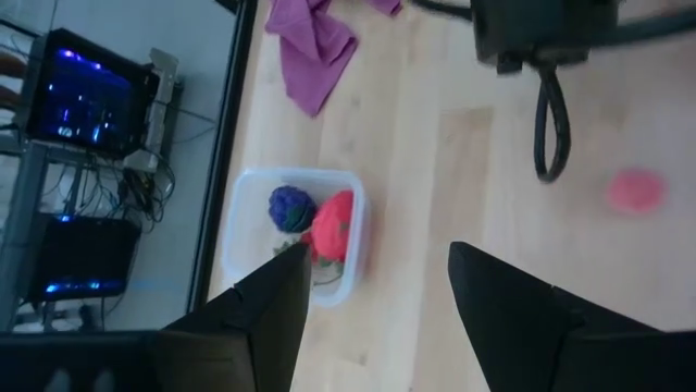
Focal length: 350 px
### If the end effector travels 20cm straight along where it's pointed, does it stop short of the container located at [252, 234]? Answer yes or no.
Yes.

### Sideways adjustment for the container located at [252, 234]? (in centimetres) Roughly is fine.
Best guess: 13cm to the left.

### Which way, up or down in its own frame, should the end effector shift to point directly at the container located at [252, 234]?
The gripper should go down.

